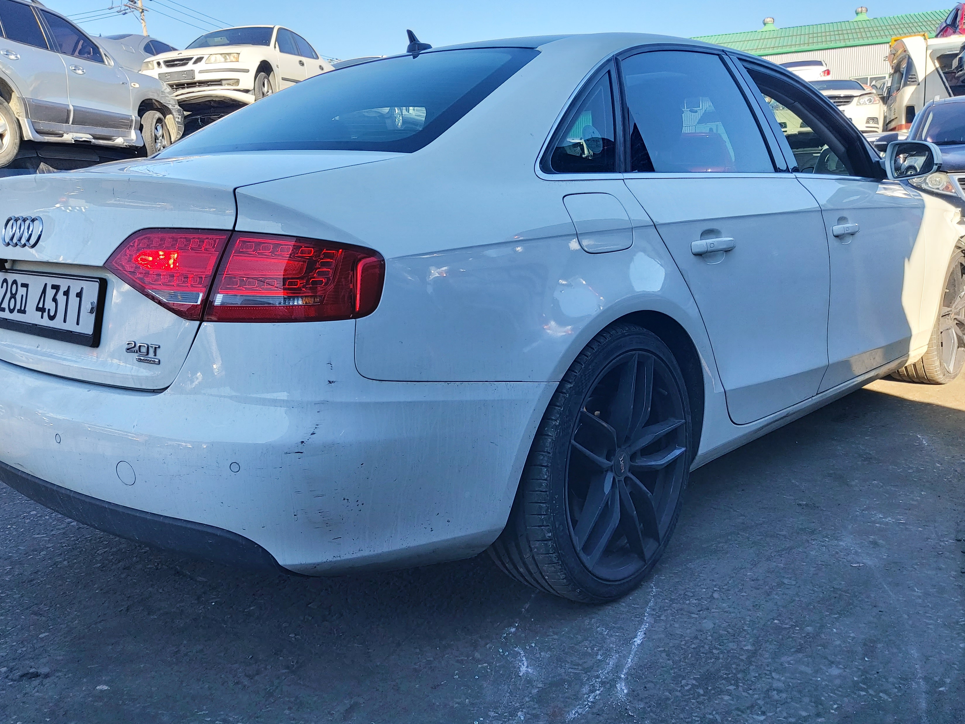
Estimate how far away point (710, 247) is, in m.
2.011
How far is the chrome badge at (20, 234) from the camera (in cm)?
174.9
